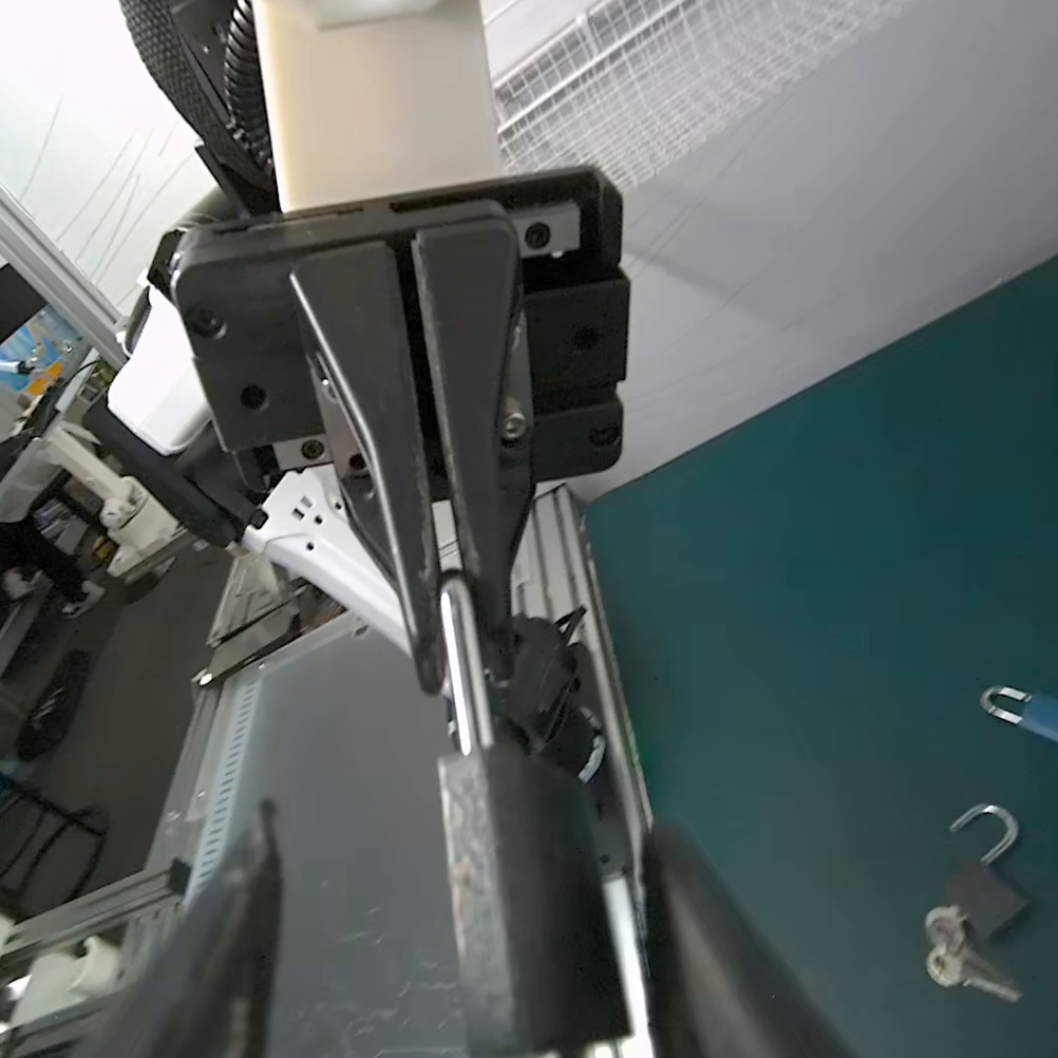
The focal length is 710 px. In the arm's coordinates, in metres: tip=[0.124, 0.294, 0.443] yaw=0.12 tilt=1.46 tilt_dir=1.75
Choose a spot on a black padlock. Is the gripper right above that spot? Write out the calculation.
Black padlock: pixel (529, 902)
Spot straight below the gripper: below the picture
Offset right in the picture ≈ 0.014 m
Offset up in the picture ≈ -0.011 m (measured in the arm's xy plane; from this camera angle, the point appears above the landing spot)
Picture right, in the arm's axes = (cos(yaw), sin(yaw)) = (cos(0.12), sin(0.12)) = (0.993, 0.120)
Picture up, in the arm's axes = (-sin(yaw), cos(yaw)) = (-0.120, 0.993)
Move = offset right × picture right + offset up × picture up = 0.014 × (0.993, 0.120) + (-0.011) × (-0.120, 0.993) = (0.015, -0.009) m
New position = tip + move = (0.124, 0.294) + (0.015, -0.009) = (0.139, 0.285) m
Distance to move = √(0.015² + (-0.009)²) = 0.017 m
Lined up (within 0.02 m)? 0.017 < 0.02, so yes
